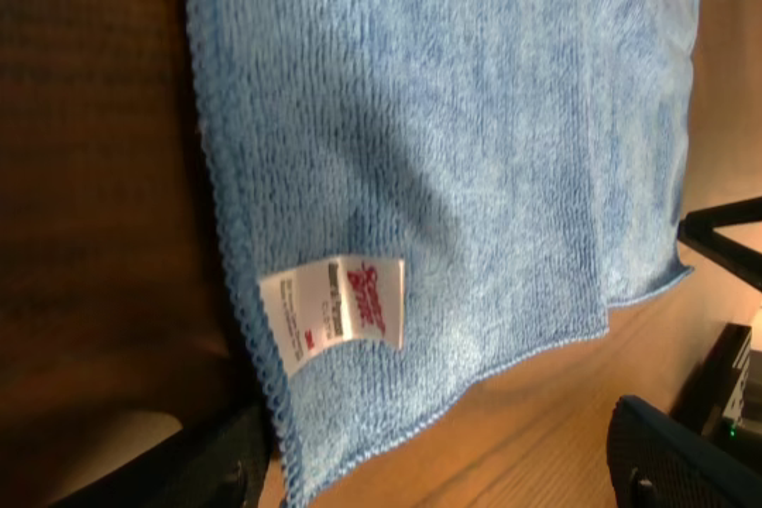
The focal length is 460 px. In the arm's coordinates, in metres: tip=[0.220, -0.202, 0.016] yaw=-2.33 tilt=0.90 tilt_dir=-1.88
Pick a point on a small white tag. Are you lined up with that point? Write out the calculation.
Small white tag: pixel (333, 301)
Spot straight below the gripper: (354, 385)
Offset right in the image ≈ -0.006 m
Offset up in the image ≈ 0.022 m
Image right, in the arm's axes = (cos(yaw), sin(yaw)) = (cos(-2.33), sin(-2.33)) = (-0.688, -0.725)
Image up, in the arm's axes = (-sin(yaw), cos(yaw)) = (0.725, -0.688)
Move = offset right × image right + offset up × image up = -0.006 × (-0.688, -0.725) + 0.022 × (0.725, -0.688) = (0.020, -0.011) m
New position = tip + move = (0.220, -0.202) + (0.020, -0.011) = (0.240, -0.213) m
Distance to move = √(0.020² + (-0.011)²) = 0.023 m
Lined up (within 0.02 m)? 0.023 ≥ 0.02, so no
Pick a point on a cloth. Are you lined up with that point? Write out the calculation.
Cloth: pixel (446, 134)
Spot straight below the gripper: (354, 385)
Offset right in the image ≈ 0.032 m
Offset up in the image ≈ 0.064 m
Image right, in the arm's axes = (cos(yaw), sin(yaw)) = (cos(-2.33), sin(-2.33)) = (-0.688, -0.725)
Image up, in the arm's axes = (-sin(yaw), cos(yaw)) = (0.725, -0.688)
Move = offset right × image right + offset up × image up = 0.032 × (-0.688, -0.725) + 0.064 × (0.725, -0.688) = (0.024, -0.067) m
New position = tip + move = (0.220, -0.202) + (0.024, -0.067) = (0.244, -0.269) m
Distance to move = √(0.024² + (-0.067)²) = 0.071 m
Lined up (within 0.02 m)? 0.071 ≥ 0.02, so no
